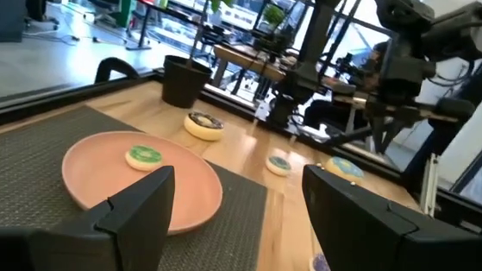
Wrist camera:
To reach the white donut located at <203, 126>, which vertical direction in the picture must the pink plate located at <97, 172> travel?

up

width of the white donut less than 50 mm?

no

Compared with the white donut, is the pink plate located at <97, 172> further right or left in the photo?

left

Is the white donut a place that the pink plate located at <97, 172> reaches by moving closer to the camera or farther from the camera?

farther

